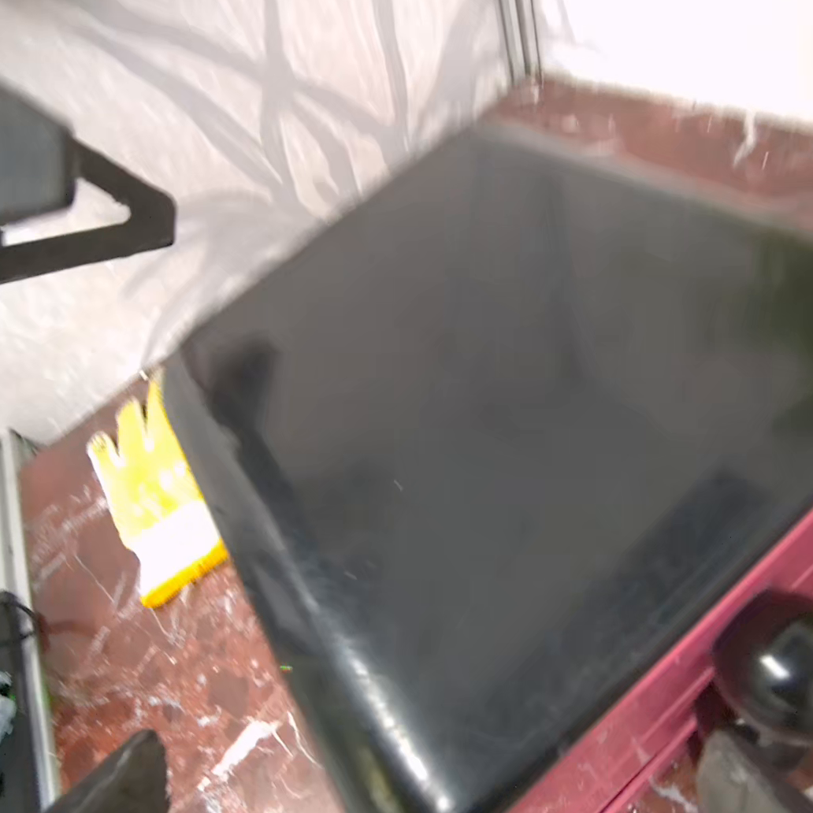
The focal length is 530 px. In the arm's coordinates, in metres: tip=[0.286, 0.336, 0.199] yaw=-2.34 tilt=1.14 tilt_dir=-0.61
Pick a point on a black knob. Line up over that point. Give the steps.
Black knob: at (792, 679)
Where the gripper would land: (441, 761)
Offset right in the image ≈ 0.068 m
Offset up in the image ≈ 0.014 m
Image right, in the arm's axes = (cos(yaw), sin(yaw)) = (cos(-2.34), sin(-2.34)) = (-0.696, -0.718)
Image up, in the arm's axes = (-sin(yaw), cos(yaw)) = (0.718, -0.696)
Move = offset right × image right + offset up × image up = 0.068 × (-0.696, -0.718) + 0.014 × (0.718, -0.696) = (-0.037, -0.059) m
Goal = tip + move = (0.286, 0.336) + (-0.037, -0.059) = (0.249, 0.277) m
Distance to move = √((-0.037)² + (-0.059)²) = 0.070 m
Lined up already (within 0.02 m)? 0.070 ≥ 0.02, so no
